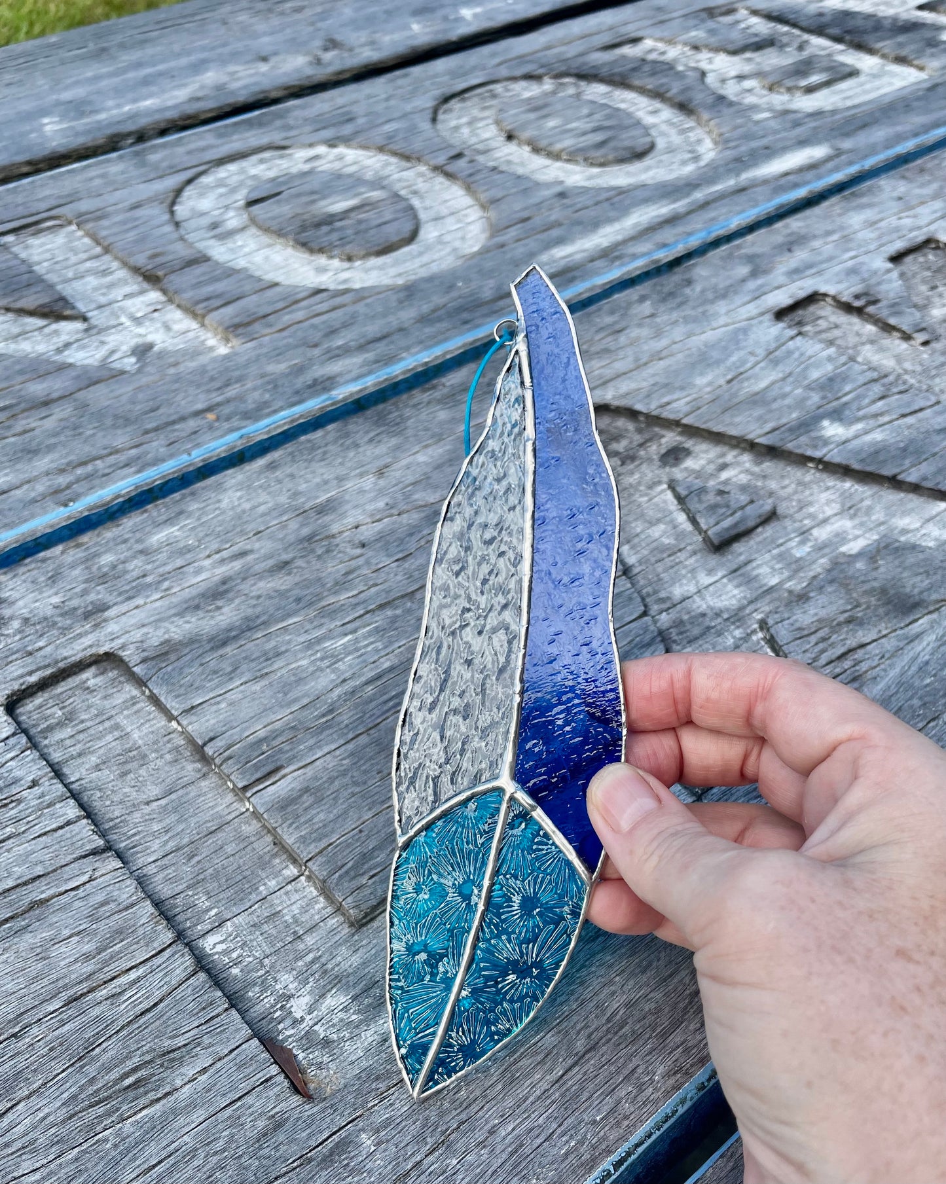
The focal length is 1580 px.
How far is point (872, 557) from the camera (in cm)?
48.8
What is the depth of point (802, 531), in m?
0.50
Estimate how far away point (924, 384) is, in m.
0.55
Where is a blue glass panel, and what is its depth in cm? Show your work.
Position in the image: (567, 586)
Edges: (534, 269), (591, 866)
Apparent size = √((591 − 534)² + (866 − 269)²) = 600 px
True size ≈ 14.1 cm
Depth = focal length × true size / apparent size = 1580 × 14.1 / 600 = 37.1 cm
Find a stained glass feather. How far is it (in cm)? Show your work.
Position in the image: (506, 712)
Edges: (452, 1078), (547, 279)
Apparent size = √((547 − 452)² + (1078 − 279)²) = 805 px
True size ≈ 18.9 cm
Depth = focal length × true size / apparent size = 1580 × 18.9 / 805 = 37.1 cm
